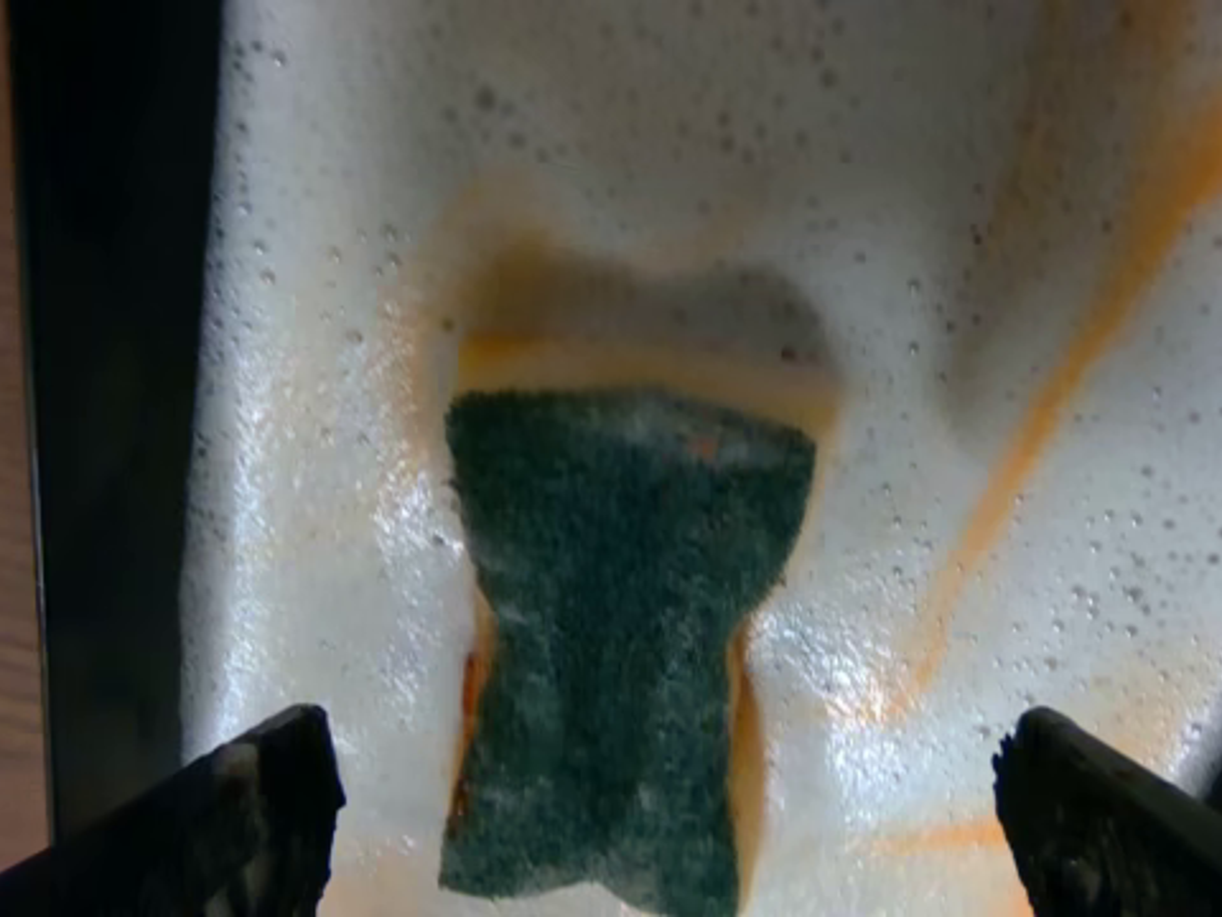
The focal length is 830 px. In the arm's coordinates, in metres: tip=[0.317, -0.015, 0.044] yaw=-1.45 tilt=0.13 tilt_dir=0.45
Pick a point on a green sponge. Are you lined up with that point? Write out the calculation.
Green sponge: pixel (630, 485)
Going straight down, the gripper lands at: (669, 641)
Offset right in the picture ~ -0.006 m
Offset up in the picture ~ 0.023 m
Picture right, in the arm's axes = (cos(yaw), sin(yaw)) = (cos(-1.45), sin(-1.45)) = (0.121, -0.993)
Picture up, in the arm's axes = (-sin(yaw), cos(yaw)) = (0.993, 0.121)
Move = offset right * picture right + offset up * picture up = -0.006 * (0.121, -0.993) + 0.023 * (0.993, 0.121) = (0.022, 0.009) m
Target = tip + move = (0.317, -0.015) + (0.022, 0.009) = (0.339, -0.006) m
Length of the move = sqrt(0.022**2 + 0.009**2) = 0.024 m
Lined up (within 0.02 m)? 0.024 >= 0.02, so no
